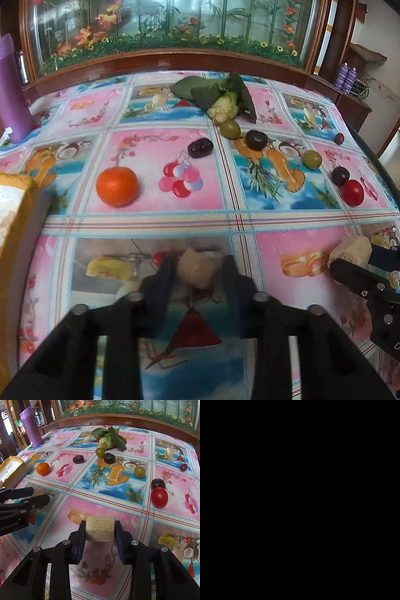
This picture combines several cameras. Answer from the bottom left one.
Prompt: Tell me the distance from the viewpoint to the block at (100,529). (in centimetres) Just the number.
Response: 10.0

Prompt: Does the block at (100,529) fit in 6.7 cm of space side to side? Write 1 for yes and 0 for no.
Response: 1

